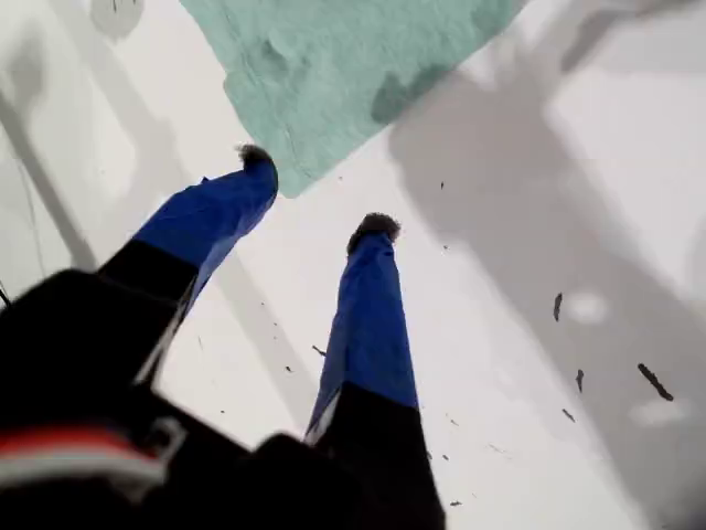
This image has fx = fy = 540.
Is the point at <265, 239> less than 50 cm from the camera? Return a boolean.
True

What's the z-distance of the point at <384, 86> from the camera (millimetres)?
214 mm

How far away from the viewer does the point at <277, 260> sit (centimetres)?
28.5 cm

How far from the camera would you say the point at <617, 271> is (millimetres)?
184 mm

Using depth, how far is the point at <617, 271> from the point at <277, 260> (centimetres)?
16.3 cm

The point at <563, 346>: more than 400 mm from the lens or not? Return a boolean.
False

